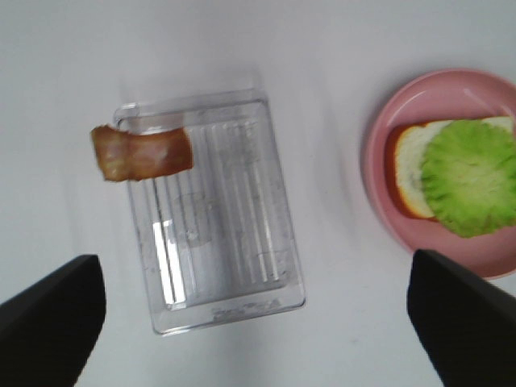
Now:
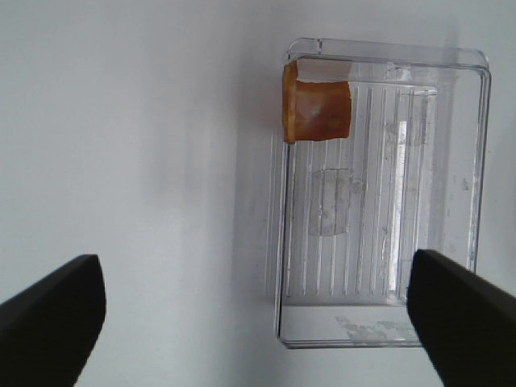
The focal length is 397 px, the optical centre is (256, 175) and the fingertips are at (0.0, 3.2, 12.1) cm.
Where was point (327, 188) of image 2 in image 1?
[187, 209]
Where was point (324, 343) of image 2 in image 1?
[193, 327]
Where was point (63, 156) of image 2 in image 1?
out of view
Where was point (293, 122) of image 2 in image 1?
[114, 166]
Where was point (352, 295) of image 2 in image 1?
[226, 289]
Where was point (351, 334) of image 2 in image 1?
[216, 317]
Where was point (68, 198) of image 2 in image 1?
out of view
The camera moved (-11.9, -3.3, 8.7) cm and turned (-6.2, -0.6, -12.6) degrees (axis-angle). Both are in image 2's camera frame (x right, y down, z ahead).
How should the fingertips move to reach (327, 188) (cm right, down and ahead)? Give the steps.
Match in image 1: (187, 209)
Lens distortion: small
With the camera's turn undone = (187, 209) rotated by (6.2, 0.6, 12.6) degrees = (190, 151)
Disparity in x = 190 − 327 = -137 px
Pixels from centre = 190 − 256 = -66 px
Depth = (focal length × move right − pixels from centre × move ahead) ÷ disparity = (397 × (-11.9) − (-66) × 8.7) ÷ (-137) = (-4724.3 − (-574.2)) ÷ (-137) = -4150.1 ÷ (-137) = 30.3 cm
Right of the camera = (x − centre x) × depth ÷ focal length = (327 − 256) × 30.3 ÷ 397 = 5.4 cm
Down from the camera = (y − centre y) × depth ÷ focal length = (188 − 175) × 30.3 ÷ 397 = 1.0 cm
Offset = (right, down, depth) − fingertips = (5.4, 1.0, 30.3) − (0.0, 3.2, 12.1) = (5.4, -2.2, 18.2) cm
Would closing now pinch that exact spot? no
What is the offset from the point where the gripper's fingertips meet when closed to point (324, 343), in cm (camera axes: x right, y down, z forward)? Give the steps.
Match in image 1: (193, 327)
Lens distortion: small
With the camera's turn undone = (193, 327) rotated by (6.2, 0.6, 12.6) degrees = (173, 264)
Disparity in x = 173 − 324 = -151 px
Pixels from centre = 173 − 256 = -83 px
Depth = (focal length × move right − pixels from centre × move ahead) ÷ disparity = (397 × (-11.9) − (-83) × 8.7) ÷ (-151) = (-4724.3 − (-722.1)) ÷ (-151) = -4002.2 ÷ (-151) = 26.5 cm
Right of the camera = (x − centre x) × depth ÷ focal length = (324 − 256) × 26.5 ÷ 397 = 4.5 cm
Down from the camera = (y − centre y) × depth ÷ focal length = (343 − 175) × 26.5 ÷ 397 = 11.2 cm
Offset = (right, down, depth) − fingertips = (4.5, 11.2, 26.5) − (0.0, 3.2, 12.1) = (4.5, 8.0, 14.4) cm
Would closing now pinch that exact spot? no
